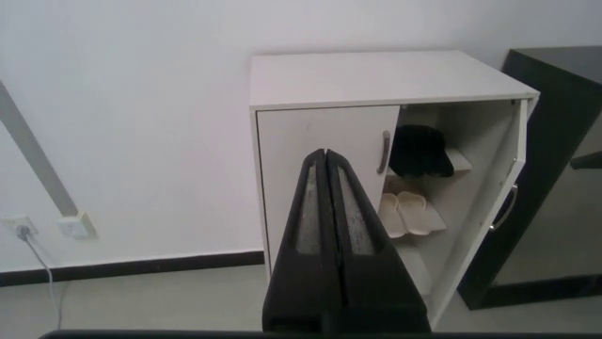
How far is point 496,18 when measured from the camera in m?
0.85

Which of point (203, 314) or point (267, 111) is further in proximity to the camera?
point (203, 314)

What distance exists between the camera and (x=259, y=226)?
1.21m

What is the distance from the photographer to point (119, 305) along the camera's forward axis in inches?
46.91

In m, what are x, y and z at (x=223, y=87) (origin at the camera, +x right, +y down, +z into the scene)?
(-0.216, -0.240, 0.868)

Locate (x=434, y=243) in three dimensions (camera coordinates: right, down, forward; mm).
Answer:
(461, 245, 1059)

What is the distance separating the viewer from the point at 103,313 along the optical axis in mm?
1171

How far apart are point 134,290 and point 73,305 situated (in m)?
0.22

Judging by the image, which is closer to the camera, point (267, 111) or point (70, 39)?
point (267, 111)

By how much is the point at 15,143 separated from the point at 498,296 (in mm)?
1673

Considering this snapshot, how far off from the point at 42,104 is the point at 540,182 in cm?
137.3

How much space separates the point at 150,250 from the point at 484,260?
4.089ft

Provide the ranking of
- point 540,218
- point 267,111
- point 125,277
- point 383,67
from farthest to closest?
point 125,277 > point 540,218 > point 383,67 > point 267,111

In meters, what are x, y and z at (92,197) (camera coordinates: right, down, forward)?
(-0.705, 0.085, 1.042)

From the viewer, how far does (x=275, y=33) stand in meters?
0.80

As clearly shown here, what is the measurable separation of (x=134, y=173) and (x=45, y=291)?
0.71 m

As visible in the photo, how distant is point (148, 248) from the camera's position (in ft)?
3.98

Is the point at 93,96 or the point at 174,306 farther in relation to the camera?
the point at 174,306

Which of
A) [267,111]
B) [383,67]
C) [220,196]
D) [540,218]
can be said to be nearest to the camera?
[267,111]

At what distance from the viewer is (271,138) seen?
0.60 meters

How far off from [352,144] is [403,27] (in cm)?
42.3

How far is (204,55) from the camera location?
815 millimetres

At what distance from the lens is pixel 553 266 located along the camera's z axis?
1.07 metres
